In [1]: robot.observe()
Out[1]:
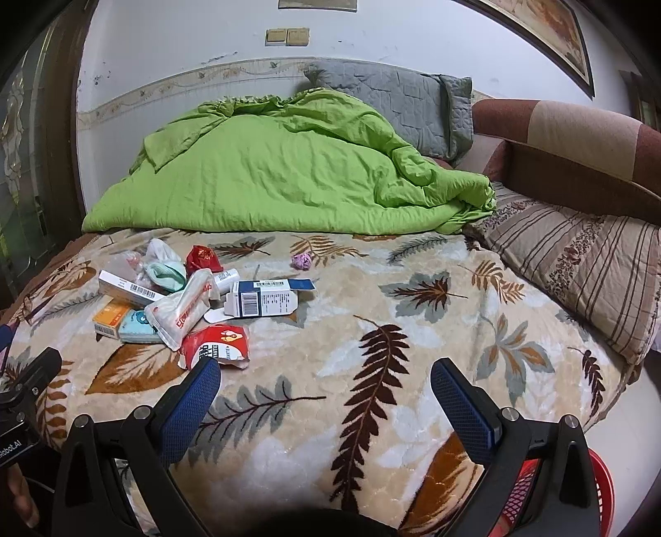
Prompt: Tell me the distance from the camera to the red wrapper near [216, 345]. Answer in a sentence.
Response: Along the camera's viewing axis, the red wrapper near [216, 345] is 234 millimetres out.

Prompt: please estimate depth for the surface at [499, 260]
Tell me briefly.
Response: The surface at [499, 260] sits 470 millimetres from the camera.

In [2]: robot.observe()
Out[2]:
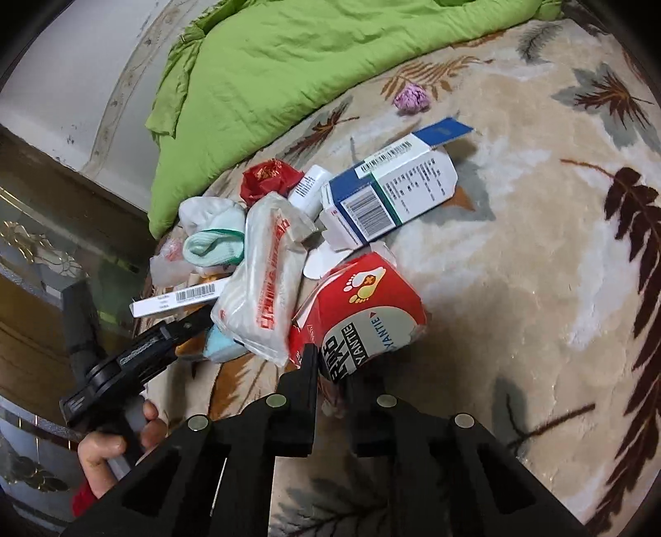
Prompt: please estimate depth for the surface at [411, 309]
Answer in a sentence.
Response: As far as I can tell, the surface at [411, 309] is 101 millimetres from the camera.

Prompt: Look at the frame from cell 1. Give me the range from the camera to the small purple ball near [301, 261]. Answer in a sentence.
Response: The depth of the small purple ball near [301, 261] is 428 millimetres.

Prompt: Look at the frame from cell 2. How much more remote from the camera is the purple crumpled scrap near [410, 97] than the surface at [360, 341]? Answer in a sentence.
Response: With the surface at [360, 341] set to zero depth, the purple crumpled scrap near [410, 97] sits at 75 millimetres.

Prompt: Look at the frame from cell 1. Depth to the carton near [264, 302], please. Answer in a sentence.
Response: From where the picture was taken, the carton near [264, 302] is about 320 millimetres away.

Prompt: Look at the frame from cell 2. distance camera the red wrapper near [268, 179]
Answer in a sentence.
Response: Along the camera's viewing axis, the red wrapper near [268, 179] is 253 millimetres out.

